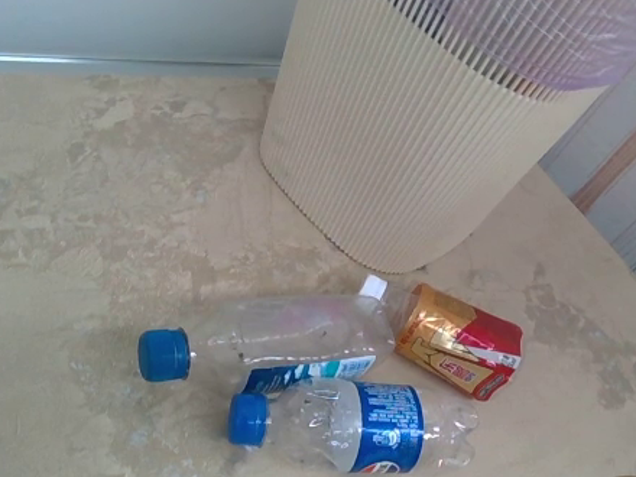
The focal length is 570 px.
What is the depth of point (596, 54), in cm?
33.7
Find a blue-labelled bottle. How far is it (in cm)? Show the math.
Position in the image: (362, 427)
Edge pixels: (230, 414), (466, 438)
Apparent size = √((466 − 230)² + (438 − 414)²) = 237 px
Actual size ≈ 14.8 cm
Distance from the camera = focal length × actual size / apparent size = 570 × 14.8 / 237 = 35.6 cm
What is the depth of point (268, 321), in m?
0.348
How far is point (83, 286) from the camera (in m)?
0.368
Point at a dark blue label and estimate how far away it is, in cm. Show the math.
Position in the image: (390, 408)
Edge pixels: (386, 472), (390, 385)
Apparent size = √((390 − 386)² + (472 − 385)²) = 87 px
Actual size ≈ 5.3 cm
Distance from the camera = focal length × actual size / apparent size = 570 × 5.3 / 87 = 34.7 cm
